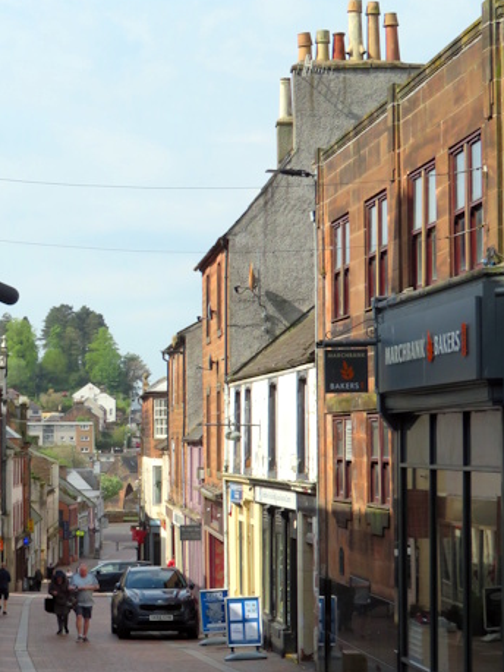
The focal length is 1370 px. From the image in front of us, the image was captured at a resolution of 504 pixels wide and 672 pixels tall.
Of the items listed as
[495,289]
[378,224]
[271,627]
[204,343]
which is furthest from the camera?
[204,343]

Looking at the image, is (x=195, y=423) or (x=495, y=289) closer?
(x=495, y=289)

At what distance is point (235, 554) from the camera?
120 feet

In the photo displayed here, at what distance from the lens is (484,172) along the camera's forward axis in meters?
15.8

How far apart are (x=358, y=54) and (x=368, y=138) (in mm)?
14021

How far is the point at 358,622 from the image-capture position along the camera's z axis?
867 inches

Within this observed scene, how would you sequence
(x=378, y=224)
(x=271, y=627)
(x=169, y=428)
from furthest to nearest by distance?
(x=169, y=428) > (x=271, y=627) > (x=378, y=224)

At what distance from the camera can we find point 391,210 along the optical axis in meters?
19.9

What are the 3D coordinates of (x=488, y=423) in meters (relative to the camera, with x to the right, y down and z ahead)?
(2.71, 1.01, 15.92)

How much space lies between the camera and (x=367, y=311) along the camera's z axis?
21.5 m

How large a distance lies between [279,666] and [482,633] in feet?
31.1

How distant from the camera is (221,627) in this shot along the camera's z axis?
28.4 m

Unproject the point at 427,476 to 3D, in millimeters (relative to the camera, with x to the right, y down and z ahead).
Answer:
(2324, 1871, 18377)

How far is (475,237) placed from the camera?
1632 cm

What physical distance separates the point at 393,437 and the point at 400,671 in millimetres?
3290

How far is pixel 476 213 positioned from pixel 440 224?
1296 millimetres

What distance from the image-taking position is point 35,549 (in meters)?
79.3

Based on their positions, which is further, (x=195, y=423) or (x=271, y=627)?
(x=195, y=423)

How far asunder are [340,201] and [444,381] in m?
7.58

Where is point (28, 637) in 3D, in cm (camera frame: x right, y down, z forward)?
(-501, 678, 3057)

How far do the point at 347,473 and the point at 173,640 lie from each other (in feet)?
29.6

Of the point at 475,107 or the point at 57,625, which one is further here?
the point at 57,625

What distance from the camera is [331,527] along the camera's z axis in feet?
79.4
